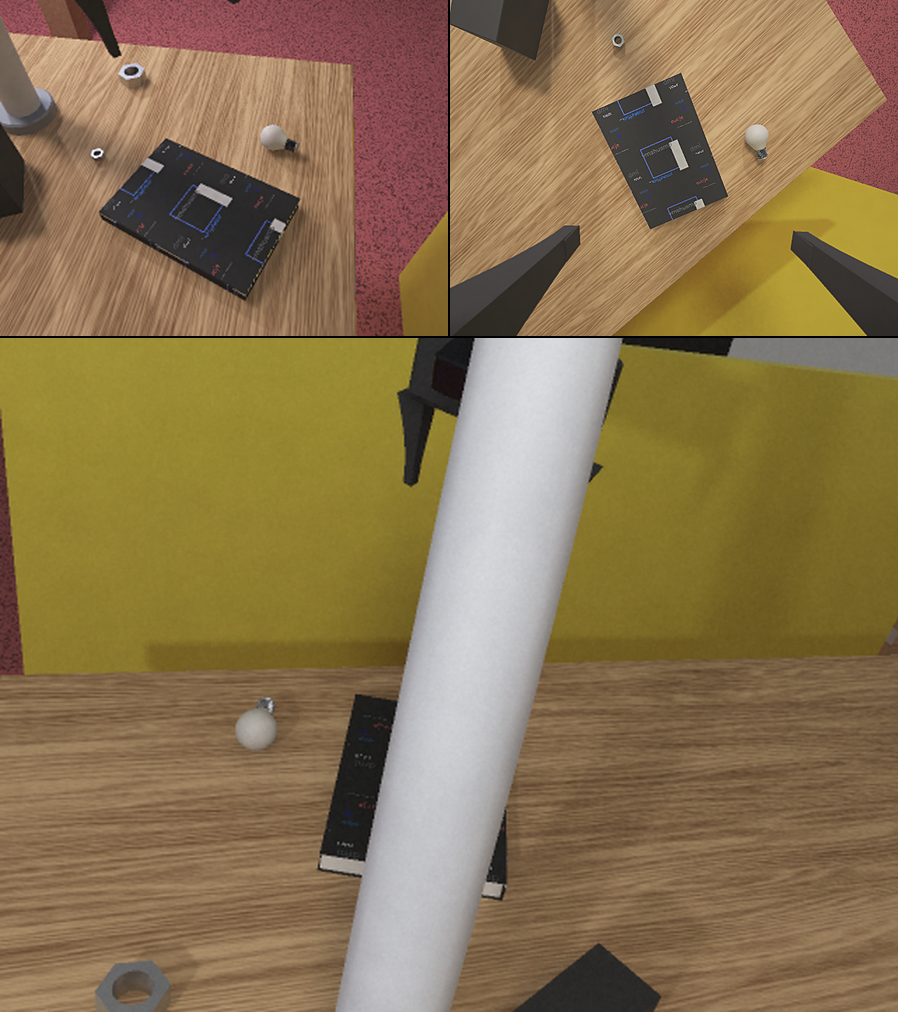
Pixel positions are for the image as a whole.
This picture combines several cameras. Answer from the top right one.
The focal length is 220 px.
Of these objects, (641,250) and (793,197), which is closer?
(641,250)

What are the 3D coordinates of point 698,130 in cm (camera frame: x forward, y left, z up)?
(34.4, -3.9, 5.8)

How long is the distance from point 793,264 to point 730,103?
53.4 centimetres

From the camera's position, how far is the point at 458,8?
0.233 meters

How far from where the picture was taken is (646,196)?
1.186 feet

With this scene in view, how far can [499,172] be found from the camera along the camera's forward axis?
0.354 meters

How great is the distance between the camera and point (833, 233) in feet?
2.013

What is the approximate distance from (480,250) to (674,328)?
26.28 inches

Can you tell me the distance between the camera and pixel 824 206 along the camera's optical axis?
70.2cm

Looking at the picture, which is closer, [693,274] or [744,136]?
[744,136]

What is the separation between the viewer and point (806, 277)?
1.892ft

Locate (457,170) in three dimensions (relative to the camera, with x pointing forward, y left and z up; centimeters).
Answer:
(34.9, 34.4, -0.5)

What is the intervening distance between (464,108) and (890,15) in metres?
1.726

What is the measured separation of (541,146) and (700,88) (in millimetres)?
269

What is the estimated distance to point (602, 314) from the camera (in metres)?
0.429

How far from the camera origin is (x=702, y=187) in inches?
14.38
